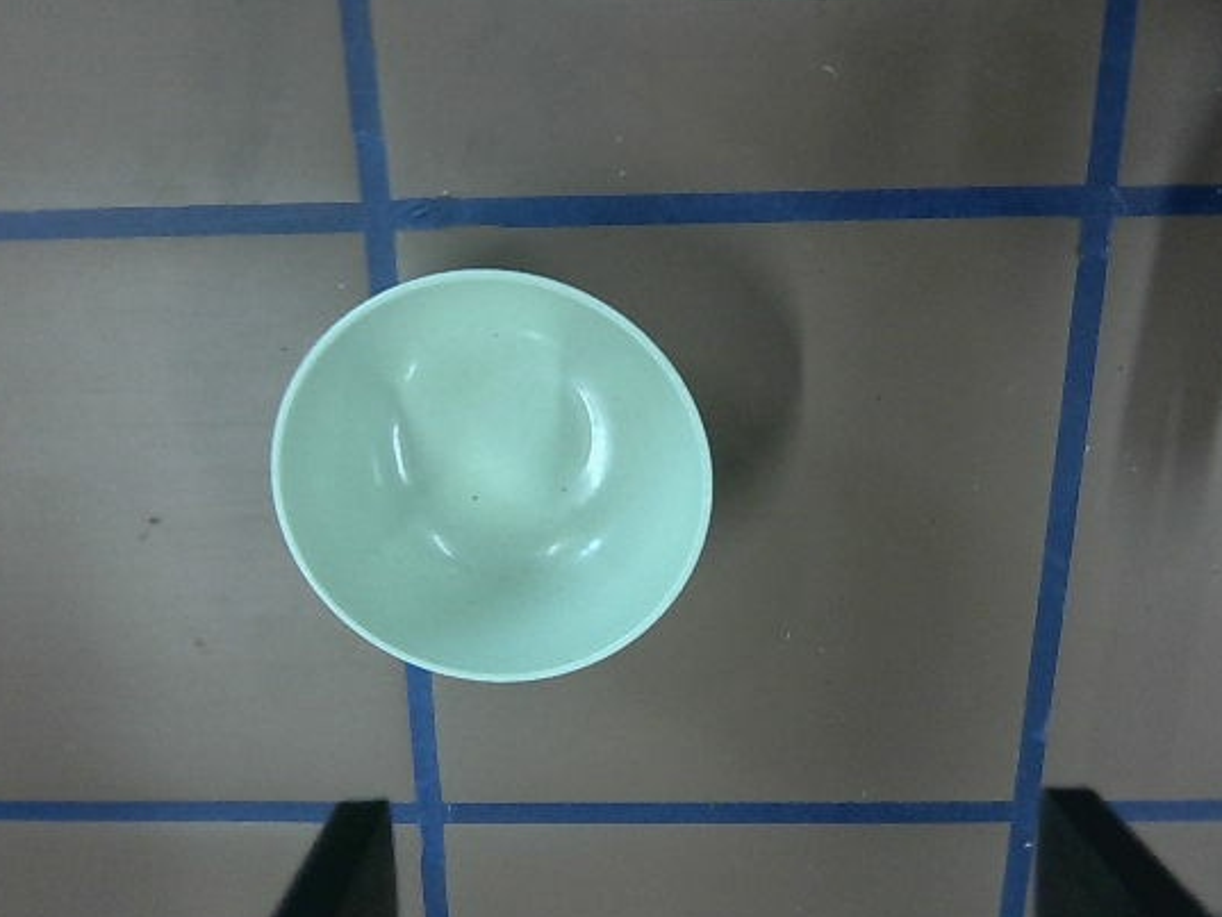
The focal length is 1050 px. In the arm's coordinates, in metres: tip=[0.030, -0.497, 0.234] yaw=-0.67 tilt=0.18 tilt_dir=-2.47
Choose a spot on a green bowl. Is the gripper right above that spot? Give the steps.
Green bowl: pixel (492, 460)
Where the gripper would land: (693, 485)
Error right in the image: about -0.070 m
Error up in the image: about -0.007 m (as if seen from straight overhead; perspective puts the point's pixel above the landing spot)
Image right, in the arm's axes = (cos(yaw), sin(yaw)) = (cos(-0.67), sin(-0.67)) = (0.784, -0.621)
Image up, in the arm's axes = (-sin(yaw), cos(yaw)) = (0.621, 0.784)
Move = error right * image right + error up * image up = -0.070 * (0.784, -0.621) + (-0.007) * (0.621, 0.784) = (-0.059, 0.038) m
Target = tip + move = (0.030, -0.497) + (-0.059, 0.038) = (-0.029, -0.459) m
Distance to move = sqrt((-0.059)^2 + 0.038^2) = 0.070 m
Lined up (within 0.02 m)? 0.070 >= 0.02, so no
